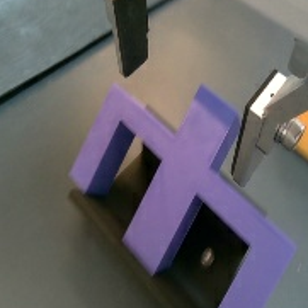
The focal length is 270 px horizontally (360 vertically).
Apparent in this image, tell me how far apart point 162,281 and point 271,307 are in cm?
9.1

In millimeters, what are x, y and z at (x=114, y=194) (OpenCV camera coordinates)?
(-34, 27, 238)

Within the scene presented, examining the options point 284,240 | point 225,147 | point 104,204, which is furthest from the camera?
point 104,204

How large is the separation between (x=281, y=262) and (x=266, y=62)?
0.269 meters

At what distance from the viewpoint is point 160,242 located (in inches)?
7.09

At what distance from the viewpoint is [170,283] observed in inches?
7.48

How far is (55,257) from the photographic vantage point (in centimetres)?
21.6

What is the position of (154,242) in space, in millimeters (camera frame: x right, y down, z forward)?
(0, 46, 182)

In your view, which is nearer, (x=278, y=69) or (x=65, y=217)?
(x=65, y=217)

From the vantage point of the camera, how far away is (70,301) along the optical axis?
0.199 meters

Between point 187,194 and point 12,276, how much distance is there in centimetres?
14.4

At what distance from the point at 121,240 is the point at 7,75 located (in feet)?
0.664

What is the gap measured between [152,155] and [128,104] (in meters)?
0.063

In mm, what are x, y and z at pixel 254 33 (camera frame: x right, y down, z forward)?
(153, -137, 397)

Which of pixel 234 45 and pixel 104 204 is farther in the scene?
pixel 234 45

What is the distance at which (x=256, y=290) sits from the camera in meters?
0.152

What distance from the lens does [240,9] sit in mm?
430

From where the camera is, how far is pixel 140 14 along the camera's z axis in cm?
15.3

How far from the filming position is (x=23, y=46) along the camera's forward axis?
305mm

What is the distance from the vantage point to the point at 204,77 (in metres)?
0.338

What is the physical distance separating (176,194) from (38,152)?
158 millimetres

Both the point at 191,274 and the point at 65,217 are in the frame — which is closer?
the point at 191,274

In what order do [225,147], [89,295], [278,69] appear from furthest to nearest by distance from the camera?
1. [278,69]
2. [89,295]
3. [225,147]
